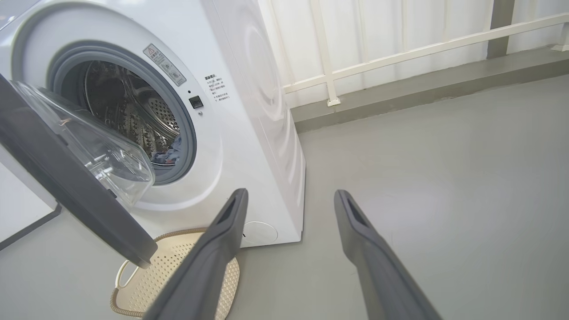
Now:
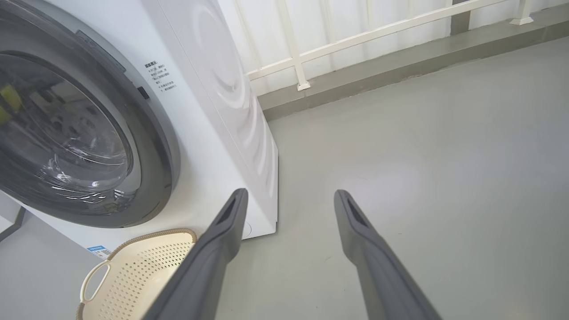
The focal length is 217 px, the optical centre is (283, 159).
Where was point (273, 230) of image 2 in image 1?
[298, 238]
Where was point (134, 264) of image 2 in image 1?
[165, 257]
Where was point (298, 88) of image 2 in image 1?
[328, 103]
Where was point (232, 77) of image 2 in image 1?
[272, 90]
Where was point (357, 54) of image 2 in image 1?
[388, 73]
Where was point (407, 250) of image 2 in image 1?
[436, 271]
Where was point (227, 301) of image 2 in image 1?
[250, 303]
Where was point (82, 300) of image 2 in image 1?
[116, 286]
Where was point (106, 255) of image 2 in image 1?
hidden
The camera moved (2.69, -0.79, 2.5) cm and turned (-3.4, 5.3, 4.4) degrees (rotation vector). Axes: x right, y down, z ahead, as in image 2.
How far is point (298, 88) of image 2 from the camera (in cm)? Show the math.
In image 1: (328, 103)
Lens distortion: small
With the camera's turn undone = (328, 103) rotated by (3.4, -5.3, -4.4) degrees = (303, 87)
Parallax in x = 303 - 298 = 5 px, too small to triangulate
Depth by eye ≈ 104.0 cm
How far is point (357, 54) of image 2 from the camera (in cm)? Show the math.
In image 1: (388, 73)
Lens distortion: small
With the camera's turn undone = (388, 73) rotated by (3.4, -5.3, -4.4) degrees = (359, 54)
Parallax in x = 359 - 357 = 2 px, too small to triangulate
Depth by eye ≈ 106.3 cm
